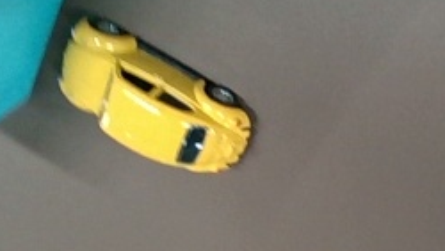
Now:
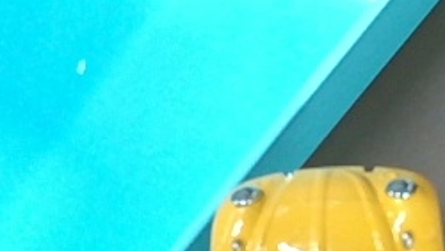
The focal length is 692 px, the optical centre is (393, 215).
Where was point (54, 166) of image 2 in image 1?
out of view
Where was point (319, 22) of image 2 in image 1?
out of view
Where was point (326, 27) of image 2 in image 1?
out of view
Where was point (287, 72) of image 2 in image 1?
out of view
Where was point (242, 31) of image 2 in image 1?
out of view
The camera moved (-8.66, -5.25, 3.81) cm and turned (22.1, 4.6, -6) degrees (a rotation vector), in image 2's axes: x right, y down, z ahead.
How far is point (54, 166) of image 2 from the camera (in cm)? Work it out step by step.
Match in image 1: out of view, so can't triangulate
Depth ≈ 33.0 cm
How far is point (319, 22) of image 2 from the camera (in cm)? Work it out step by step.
Match in image 1: out of view, so can't triangulate
Depth ≈ 30.2 cm
